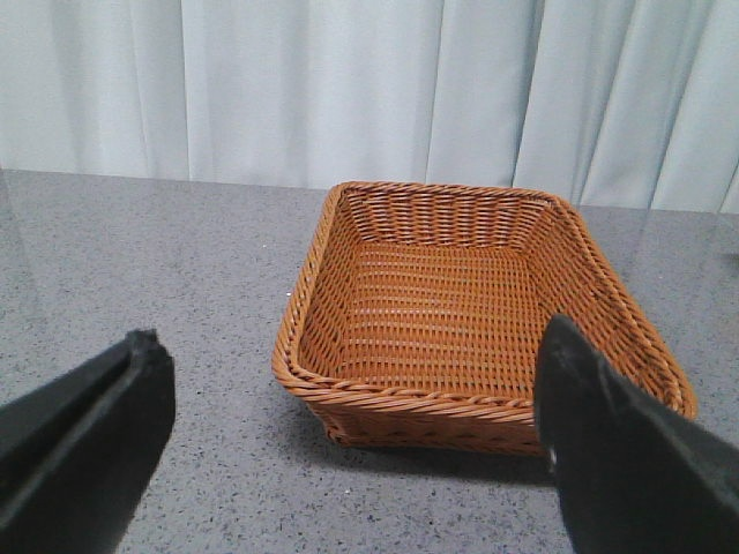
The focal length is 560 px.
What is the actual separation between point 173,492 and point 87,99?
1.852 ft

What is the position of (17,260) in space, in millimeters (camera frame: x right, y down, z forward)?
(-339, 9, 549)

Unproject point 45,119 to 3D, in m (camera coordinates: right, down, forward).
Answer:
(-0.414, -0.168, 0.727)

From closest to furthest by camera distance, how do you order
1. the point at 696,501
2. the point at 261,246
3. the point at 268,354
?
the point at 696,501
the point at 268,354
the point at 261,246

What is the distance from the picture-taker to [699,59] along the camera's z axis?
68.0 cm

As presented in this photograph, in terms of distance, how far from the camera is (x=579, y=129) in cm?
71.0

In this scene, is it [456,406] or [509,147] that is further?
[509,147]

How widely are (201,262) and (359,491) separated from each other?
312 millimetres

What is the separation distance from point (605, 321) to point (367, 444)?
0.195 metres

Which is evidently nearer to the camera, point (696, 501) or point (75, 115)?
point (696, 501)

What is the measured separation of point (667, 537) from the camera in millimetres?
70

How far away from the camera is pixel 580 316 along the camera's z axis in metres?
0.441

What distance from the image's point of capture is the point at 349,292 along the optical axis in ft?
1.621

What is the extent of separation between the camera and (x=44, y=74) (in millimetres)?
701

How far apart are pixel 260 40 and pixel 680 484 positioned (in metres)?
0.689

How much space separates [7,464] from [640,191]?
81.5 centimetres

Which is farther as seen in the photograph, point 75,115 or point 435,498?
point 75,115

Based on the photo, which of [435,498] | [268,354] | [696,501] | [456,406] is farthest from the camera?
[268,354]

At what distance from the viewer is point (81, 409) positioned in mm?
75

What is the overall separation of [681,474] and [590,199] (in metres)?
0.746

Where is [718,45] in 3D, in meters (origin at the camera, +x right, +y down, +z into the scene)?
(0.406, -0.240, 0.665)

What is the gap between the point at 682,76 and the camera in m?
0.694

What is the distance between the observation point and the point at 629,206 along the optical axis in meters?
0.771
